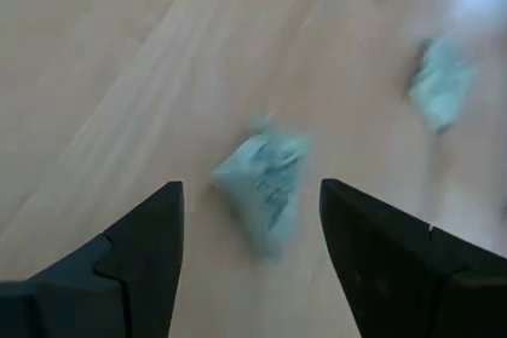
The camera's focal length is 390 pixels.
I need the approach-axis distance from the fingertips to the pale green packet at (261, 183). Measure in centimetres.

1.8

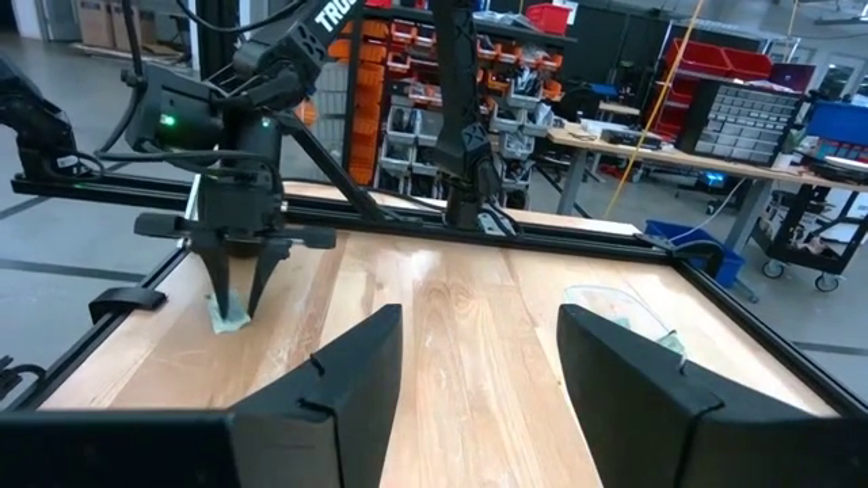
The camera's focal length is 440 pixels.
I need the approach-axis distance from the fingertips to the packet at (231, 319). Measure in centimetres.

28.5

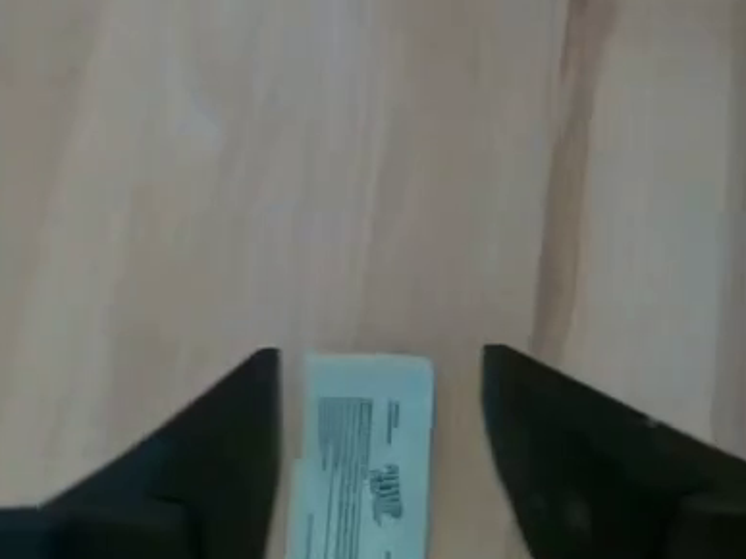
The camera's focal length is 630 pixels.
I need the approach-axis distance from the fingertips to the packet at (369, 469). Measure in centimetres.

3.9

